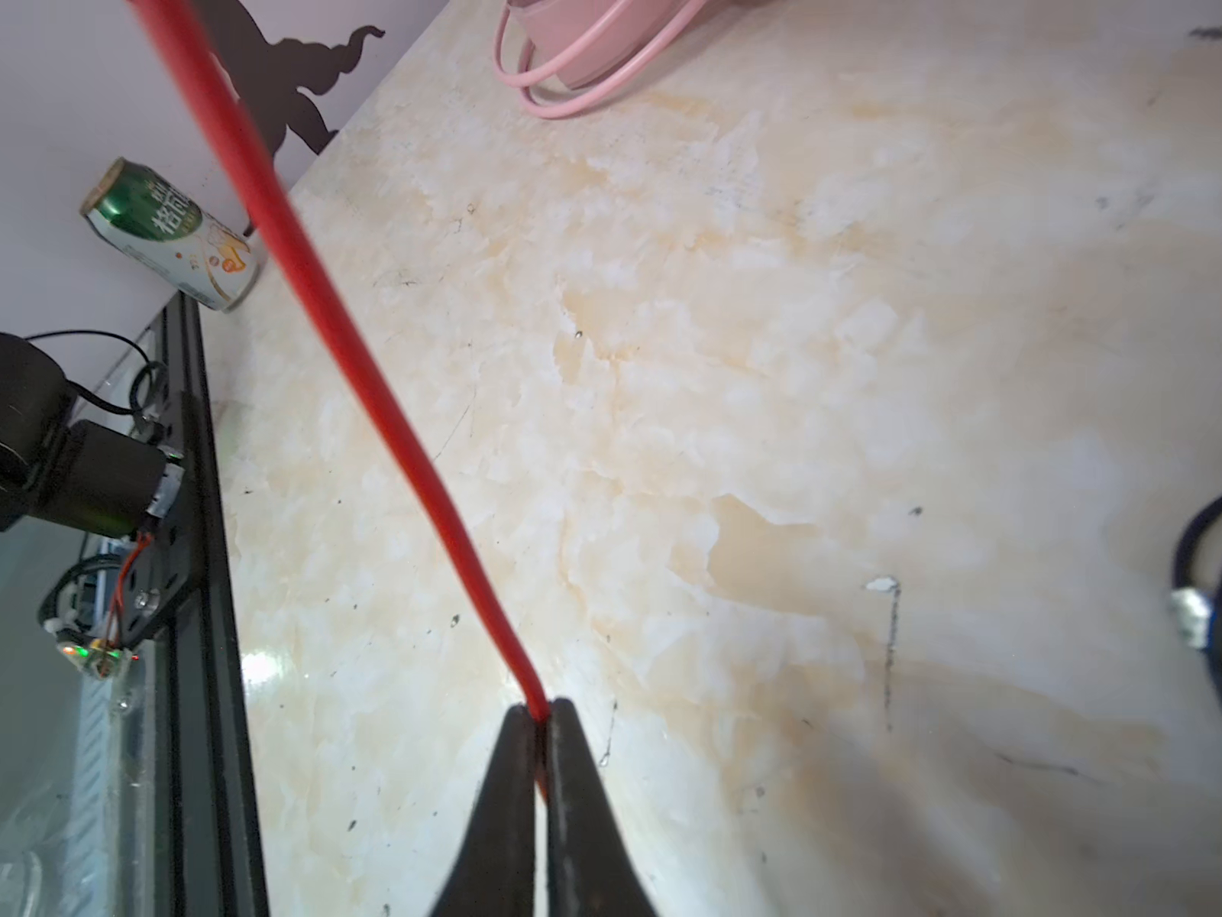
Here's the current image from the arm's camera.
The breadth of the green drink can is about 0.060 m.
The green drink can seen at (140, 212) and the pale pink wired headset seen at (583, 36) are 0.356 m apart.
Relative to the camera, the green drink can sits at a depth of 0.393 m.
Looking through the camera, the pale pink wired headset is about 0.255 m away.
